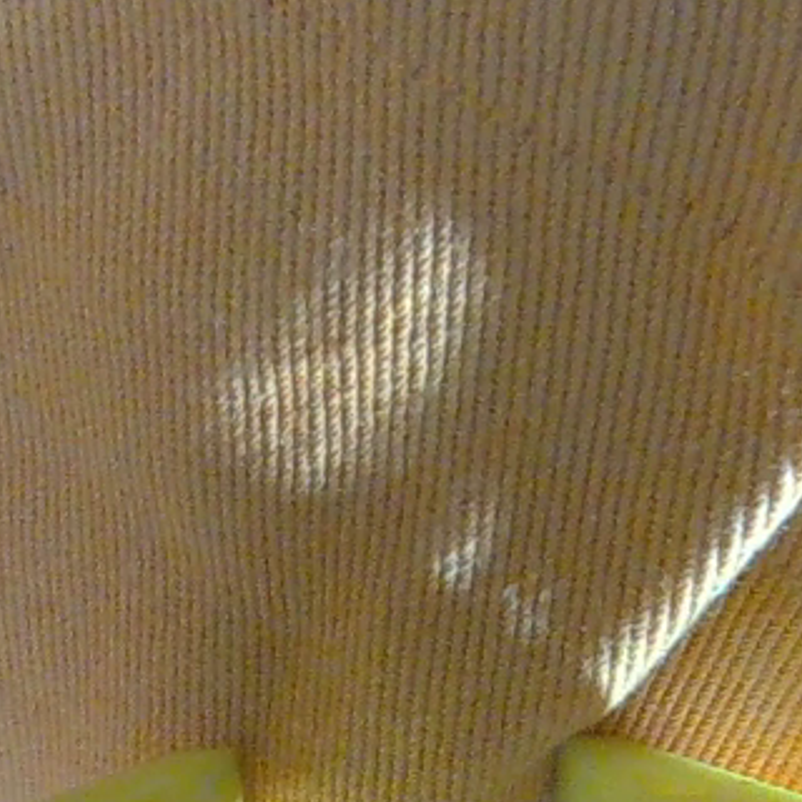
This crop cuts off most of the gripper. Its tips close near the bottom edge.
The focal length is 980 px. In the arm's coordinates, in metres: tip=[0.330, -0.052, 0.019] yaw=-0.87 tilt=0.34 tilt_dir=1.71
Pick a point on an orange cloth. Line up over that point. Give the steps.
Orange cloth: pixel (211, 194)
Where the gripper would land: (400, 790)
Offset right in the picture ≈ -0.012 m
Offset up in the picture ≈ 0.056 m
Picture right, in the arm's axes = (cos(yaw), sin(yaw)) = (cos(-0.87), sin(-0.87)) = (0.645, -0.764)
Picture up, in the arm's axes = (-sin(yaw), cos(yaw)) = (0.764, 0.645)
Move = offset right × picture right + offset up × picture up = -0.012 × (0.645, -0.764) + 0.056 × (0.764, 0.645) = (0.035, 0.045) m
Target = tip + move = (0.330, -0.052) + (0.035, 0.045) = (0.365, -0.007) m
Distance to move = √(0.035² + 0.045²) = 0.057 m
Lined up before the move (within 0.02 m)? 0.057 ≥ 0.02, so no
